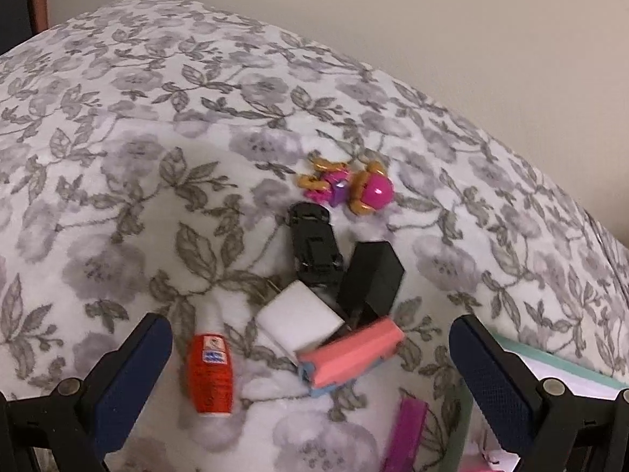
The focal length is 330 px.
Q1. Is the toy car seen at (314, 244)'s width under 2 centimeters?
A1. no

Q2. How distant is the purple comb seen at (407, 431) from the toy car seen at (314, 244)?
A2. approx. 15.4 centimeters

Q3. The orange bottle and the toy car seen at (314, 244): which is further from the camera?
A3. the toy car

